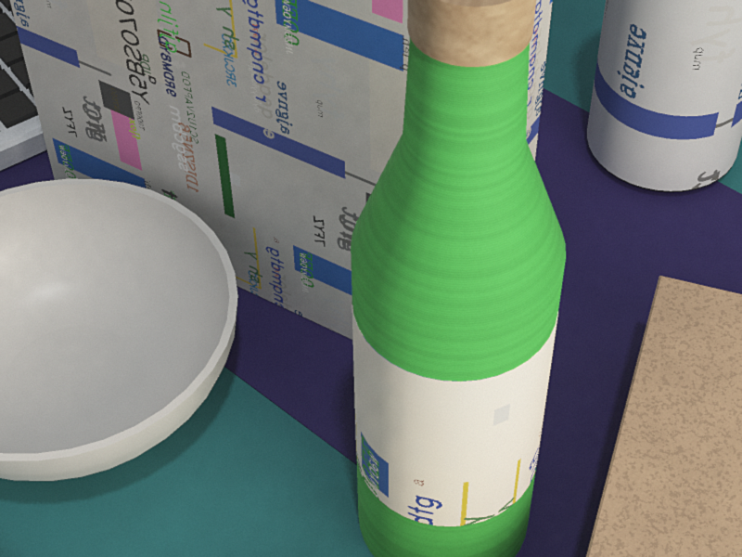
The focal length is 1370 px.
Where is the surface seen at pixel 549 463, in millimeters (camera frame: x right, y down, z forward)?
(65, 67, 500)

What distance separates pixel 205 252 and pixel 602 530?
0.188 metres

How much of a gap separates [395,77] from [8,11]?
302 mm

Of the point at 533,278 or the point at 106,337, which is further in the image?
the point at 106,337

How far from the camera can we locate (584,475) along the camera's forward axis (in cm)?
49.7

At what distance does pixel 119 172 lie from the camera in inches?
21.64

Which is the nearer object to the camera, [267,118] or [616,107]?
[267,118]

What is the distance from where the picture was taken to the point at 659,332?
1.574 feet

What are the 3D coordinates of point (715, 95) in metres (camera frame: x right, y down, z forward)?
(0.138, -0.073, 0.549)

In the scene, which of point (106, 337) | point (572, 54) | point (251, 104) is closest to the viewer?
point (251, 104)

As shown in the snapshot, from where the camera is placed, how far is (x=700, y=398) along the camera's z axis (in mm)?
460

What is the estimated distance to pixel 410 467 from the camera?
417 millimetres

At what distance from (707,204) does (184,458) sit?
248mm

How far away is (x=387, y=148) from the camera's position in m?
0.453

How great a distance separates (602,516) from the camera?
43.0 centimetres

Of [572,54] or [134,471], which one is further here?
[572,54]

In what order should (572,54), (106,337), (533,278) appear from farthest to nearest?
(572,54) → (106,337) → (533,278)

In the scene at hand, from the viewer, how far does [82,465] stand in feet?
1.498

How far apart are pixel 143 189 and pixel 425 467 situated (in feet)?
0.598

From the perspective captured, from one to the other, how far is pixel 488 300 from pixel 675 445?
12.1cm

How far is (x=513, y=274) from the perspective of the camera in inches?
14.17

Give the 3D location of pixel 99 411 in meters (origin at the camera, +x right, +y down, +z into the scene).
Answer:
(-0.101, 0.050, 0.513)

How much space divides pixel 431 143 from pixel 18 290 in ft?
0.852
